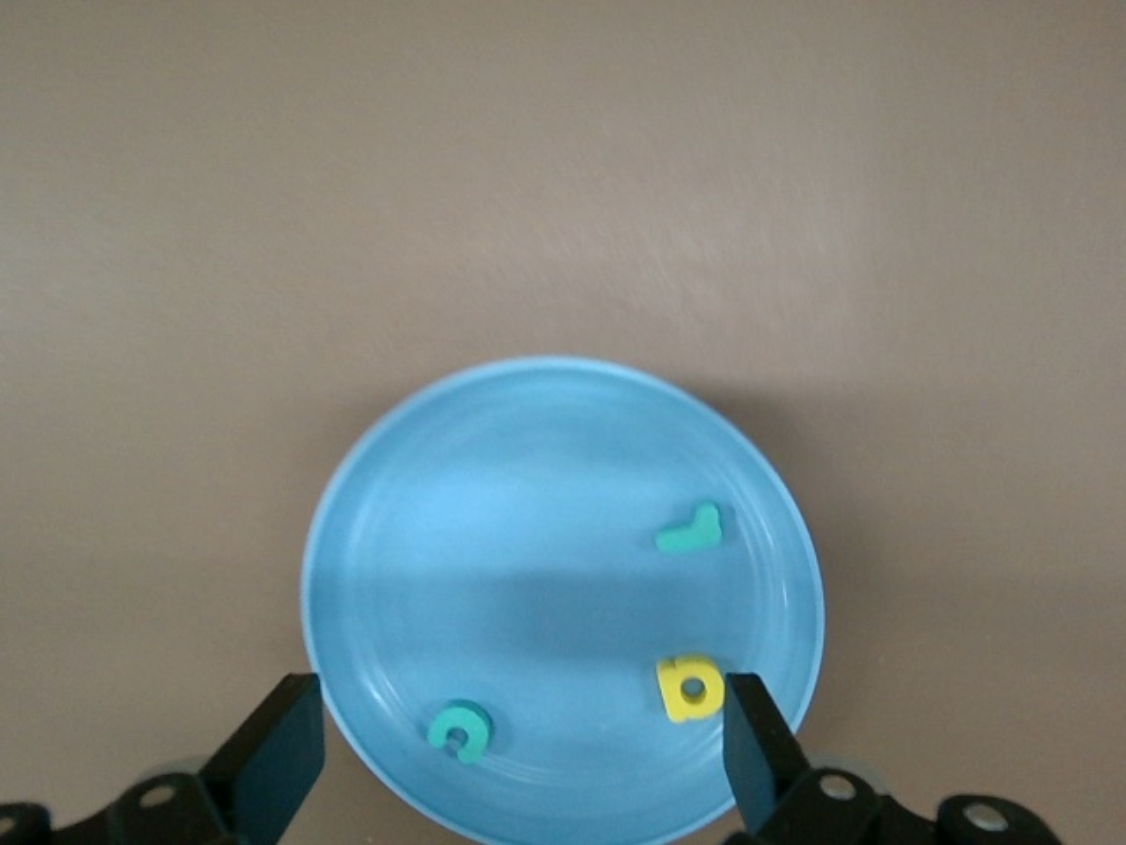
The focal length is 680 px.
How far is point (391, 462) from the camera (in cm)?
26.4
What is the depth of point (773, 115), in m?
0.244
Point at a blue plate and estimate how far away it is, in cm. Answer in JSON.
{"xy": [528, 476], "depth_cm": 26.8}
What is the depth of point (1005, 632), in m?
0.261
